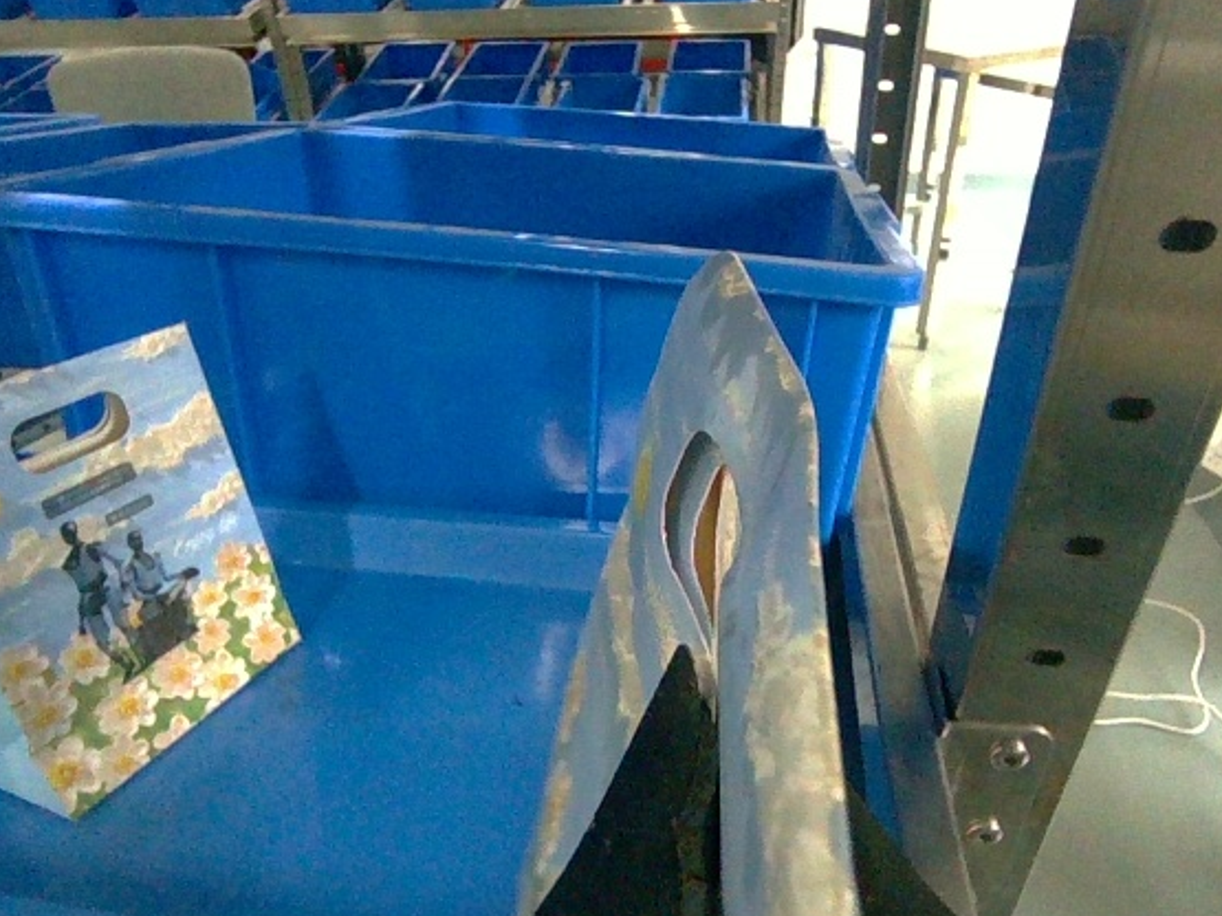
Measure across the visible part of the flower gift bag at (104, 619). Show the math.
Real size ≈ 15.5 cm
Edge pixels: (15, 377), (156, 757)
Apparent size = √((156 − 15)² + (757 − 377)²) = 405 px
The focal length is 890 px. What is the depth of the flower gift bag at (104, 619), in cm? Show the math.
Distance from the camera = focal length × real size / apparent size = 890 × 15.5 / 405 = 34.1 cm
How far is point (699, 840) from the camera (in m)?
0.071
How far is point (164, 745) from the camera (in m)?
0.352
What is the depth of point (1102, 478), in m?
0.259
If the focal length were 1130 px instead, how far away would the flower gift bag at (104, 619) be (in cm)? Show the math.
Distance from the camera = focal length × real size / apparent size = 1130 × 15.5 / 405 = 43.2 cm
